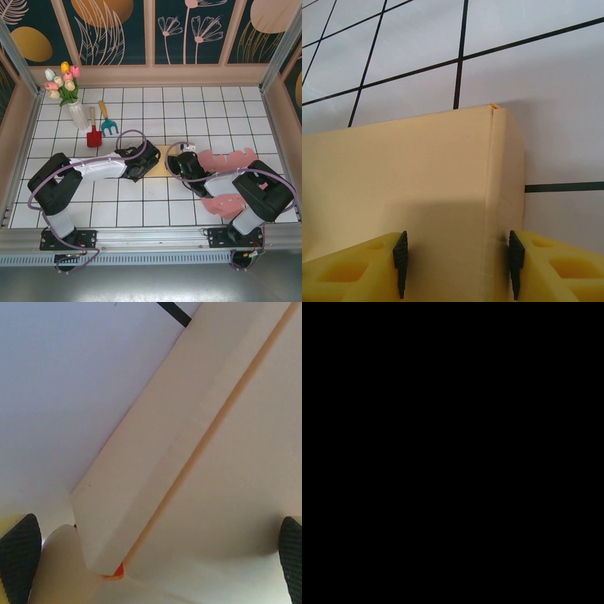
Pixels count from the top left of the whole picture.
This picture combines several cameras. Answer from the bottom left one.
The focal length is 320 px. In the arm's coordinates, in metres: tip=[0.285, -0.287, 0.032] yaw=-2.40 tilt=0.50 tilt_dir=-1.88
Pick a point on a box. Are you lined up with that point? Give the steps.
Box: at (284, 422)
Going straight down, the gripper lands at: (159, 530)
Error right in the image ≈ 0.031 m
Error up in the image ≈ 0.033 m
Image right, in the arm's axes = (cos(yaw), sin(yaw)) = (cos(-2.40), sin(-2.40)) = (-0.737, -0.675)
Image up, in the arm's axes = (-sin(yaw), cos(yaw)) = (0.675, -0.737)
Move = error right × image right + error up × image up = 0.031 × (-0.737, -0.675) + 0.033 × (0.675, -0.737) = (-0.001, -0.045) m
Goal = tip + move = (0.285, -0.287) + (-0.001, -0.045) = (0.284, -0.332) m
Distance to move = √((-0.001)² + (-0.045)²) = 0.045 m
Lined up (within 0.02 m)? 0.045 ≥ 0.02, so no
